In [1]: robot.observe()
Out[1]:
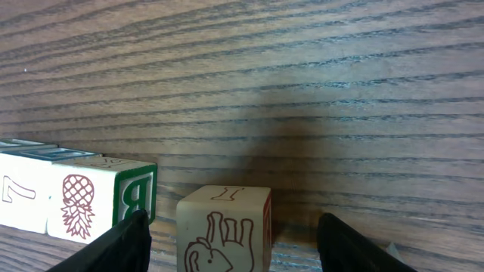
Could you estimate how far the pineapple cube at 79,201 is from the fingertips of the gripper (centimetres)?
6
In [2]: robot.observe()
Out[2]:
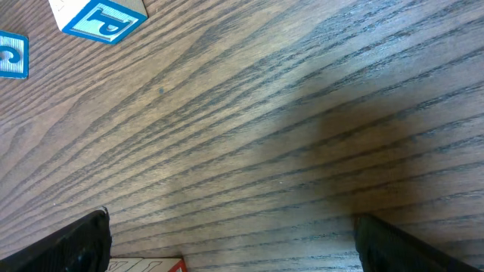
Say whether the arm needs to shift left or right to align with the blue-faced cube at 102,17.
left
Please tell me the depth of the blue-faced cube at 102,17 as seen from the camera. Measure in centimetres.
11
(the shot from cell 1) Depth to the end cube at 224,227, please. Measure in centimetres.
8
